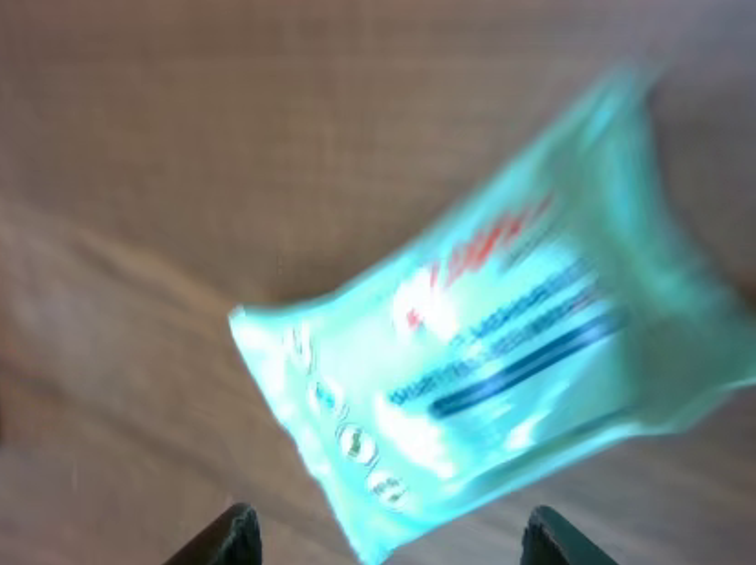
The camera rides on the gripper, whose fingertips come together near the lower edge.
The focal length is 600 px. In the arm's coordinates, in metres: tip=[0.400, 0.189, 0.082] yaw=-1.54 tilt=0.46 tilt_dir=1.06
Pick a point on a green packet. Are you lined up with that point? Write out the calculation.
Green packet: pixel (546, 335)
Spot straight below the gripper: (476, 425)
Error right in the image ≈ 0.015 m
Error up in the image ≈ 0.024 m
Image right, in the arm's axes = (cos(yaw), sin(yaw)) = (cos(-1.54), sin(-1.54)) = (0.031, -1.000)
Image up, in the arm's axes = (-sin(yaw), cos(yaw)) = (1.000, 0.031)
Move = error right · image right + error up · image up = 0.015 · (0.031, -1.000) + 0.024 · (1.000, 0.031) = (0.024, -0.014) m
New position = tip + move = (0.400, 0.189) + (0.024, -0.014) = (0.424, 0.175) m
Length of the move = √(0.024² + (-0.014)²) = 0.028 m
Lined up (within 0.02 m)? 0.028 ≥ 0.02, so no
